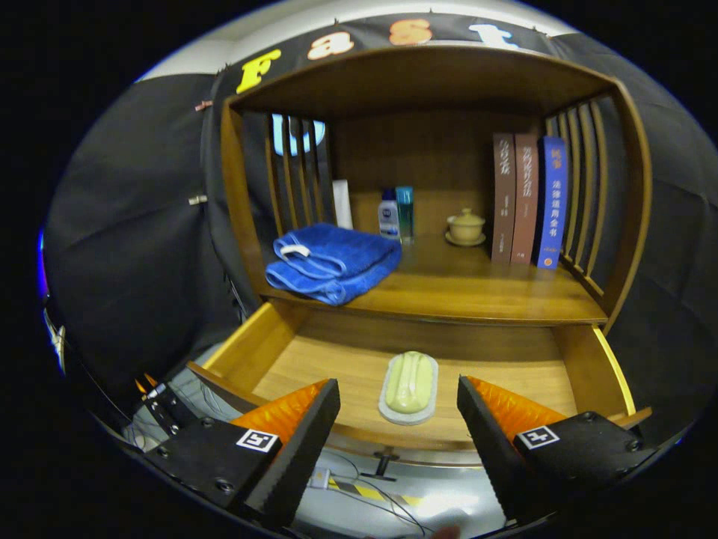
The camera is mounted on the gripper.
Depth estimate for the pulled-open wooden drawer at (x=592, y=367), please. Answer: Somewhere near 17.0 centimetres.
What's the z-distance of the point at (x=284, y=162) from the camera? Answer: It's roughly 42.5 centimetres from the lens.
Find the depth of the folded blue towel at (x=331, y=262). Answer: The camera is 35.5 centimetres from the folded blue towel at (x=331, y=262).
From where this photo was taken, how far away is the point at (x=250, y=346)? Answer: About 33.3 centimetres from the camera.
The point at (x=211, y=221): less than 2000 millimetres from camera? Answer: Yes.
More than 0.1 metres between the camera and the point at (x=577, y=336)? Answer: Yes.
